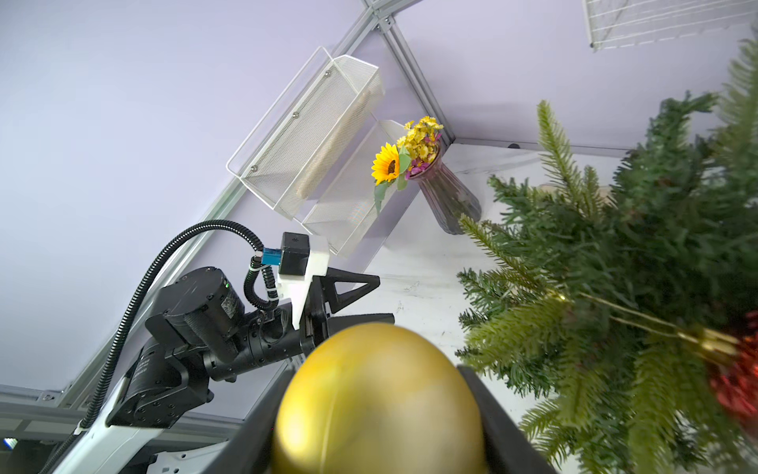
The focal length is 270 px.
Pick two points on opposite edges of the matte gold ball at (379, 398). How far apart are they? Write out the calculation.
Actual size ≈ 5.2 cm
Endpoints: (283, 398), (473, 398)
Size in the image = 473 - 283 = 190 px
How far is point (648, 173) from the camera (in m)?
0.123
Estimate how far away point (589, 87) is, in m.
0.480
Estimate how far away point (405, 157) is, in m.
0.468
